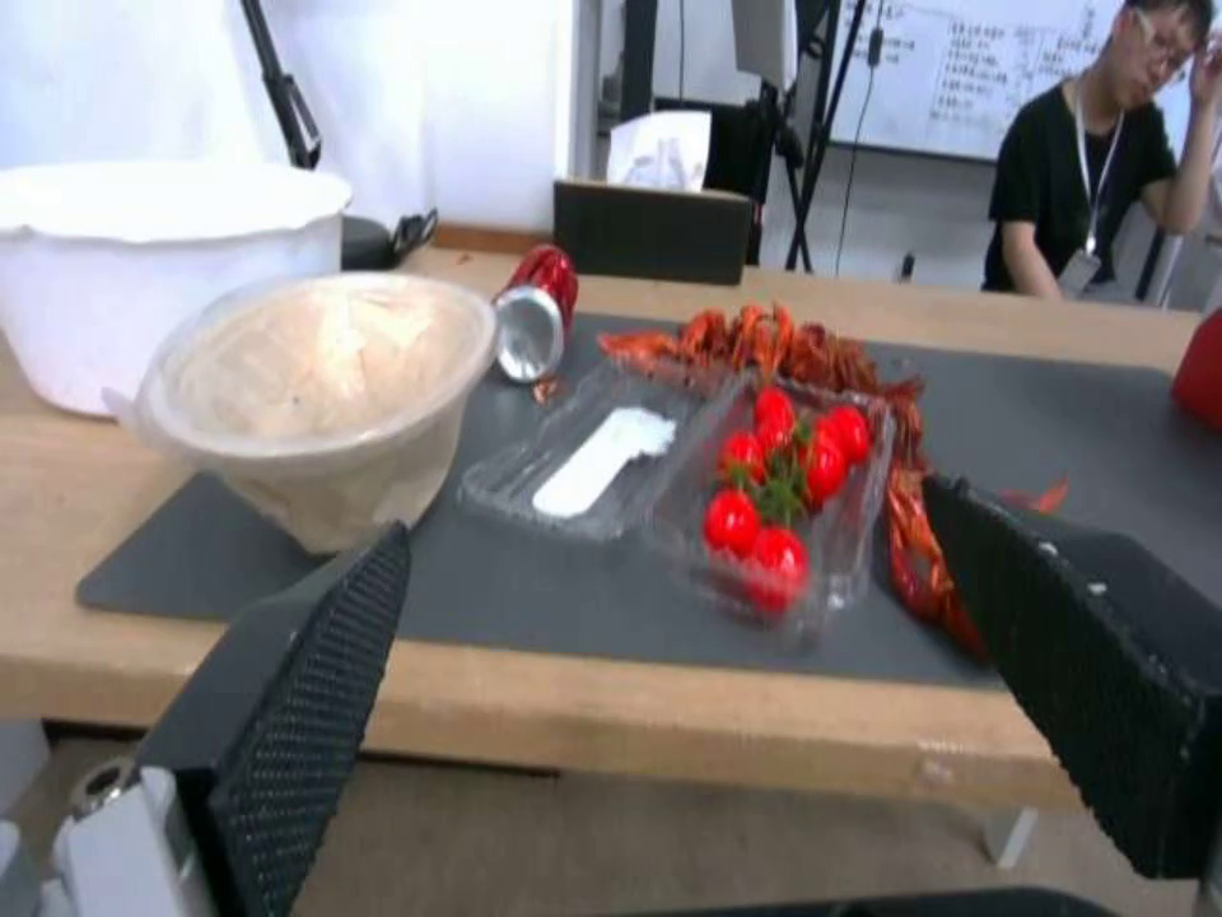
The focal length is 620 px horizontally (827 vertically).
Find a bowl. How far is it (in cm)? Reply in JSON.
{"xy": [312, 387], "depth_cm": 36.1}
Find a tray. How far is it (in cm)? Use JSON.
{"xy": [777, 492], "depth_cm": 33.3}
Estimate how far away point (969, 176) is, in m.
2.717
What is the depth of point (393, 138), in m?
0.800
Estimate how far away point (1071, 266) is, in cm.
179.7
